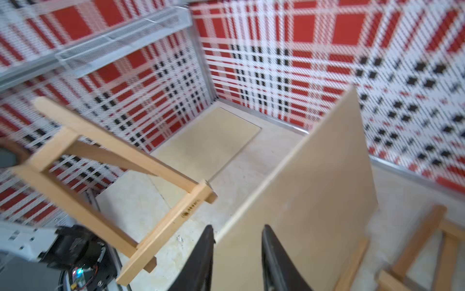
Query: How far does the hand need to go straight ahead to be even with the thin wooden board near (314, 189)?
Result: 136 mm
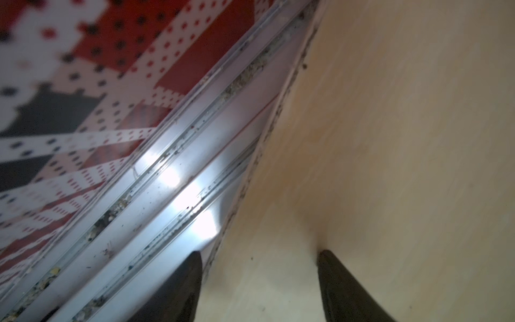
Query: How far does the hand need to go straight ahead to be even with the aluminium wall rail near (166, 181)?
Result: 58 mm
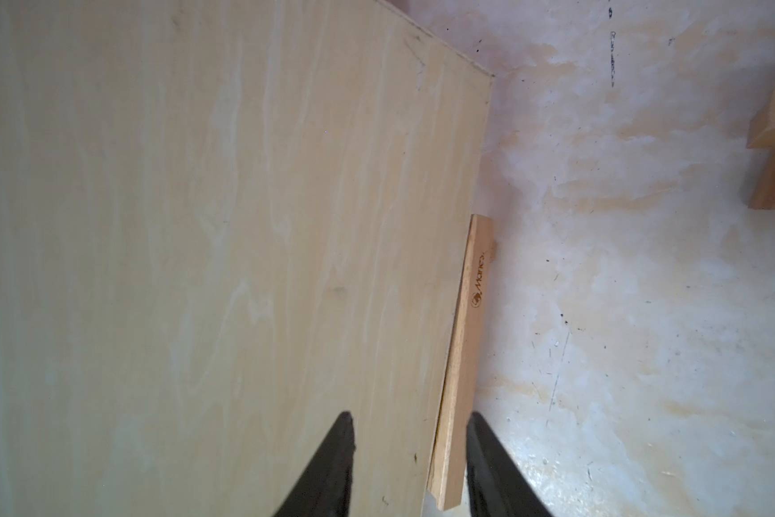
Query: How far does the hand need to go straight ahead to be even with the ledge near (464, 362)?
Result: 105 mm
